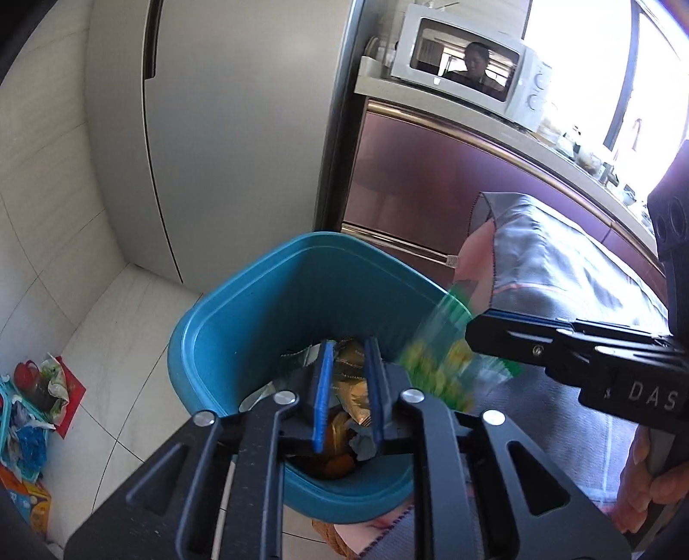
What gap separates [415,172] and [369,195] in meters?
0.123

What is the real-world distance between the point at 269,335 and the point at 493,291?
21.7cm

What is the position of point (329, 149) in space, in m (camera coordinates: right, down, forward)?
(-0.035, -0.256, 0.482)

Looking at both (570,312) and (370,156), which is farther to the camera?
(370,156)

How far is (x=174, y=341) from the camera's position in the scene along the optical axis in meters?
0.144

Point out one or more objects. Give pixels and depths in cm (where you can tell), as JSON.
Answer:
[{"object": "microwave", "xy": [470, 69], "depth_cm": 47.6}, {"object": "green snack packet", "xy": [435, 366]}, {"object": "grey fridge", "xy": [224, 129], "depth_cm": 45.5}, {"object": "teal trash bin", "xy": [276, 328], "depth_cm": 26.3}]

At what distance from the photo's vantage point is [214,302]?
0.178 meters

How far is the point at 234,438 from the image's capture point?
6.3cm

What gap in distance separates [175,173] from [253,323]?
1.910 feet

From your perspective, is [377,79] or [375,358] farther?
[377,79]

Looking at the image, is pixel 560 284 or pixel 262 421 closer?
pixel 262 421

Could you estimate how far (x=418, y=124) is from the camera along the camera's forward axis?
46.2 centimetres

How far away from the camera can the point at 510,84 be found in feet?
1.492

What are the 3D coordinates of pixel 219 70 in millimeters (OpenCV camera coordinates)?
(-254, -414, 357)

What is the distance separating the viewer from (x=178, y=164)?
53.2 cm

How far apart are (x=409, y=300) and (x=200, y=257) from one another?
74.6 centimetres

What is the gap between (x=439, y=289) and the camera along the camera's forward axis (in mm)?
219

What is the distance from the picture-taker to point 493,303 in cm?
19.2
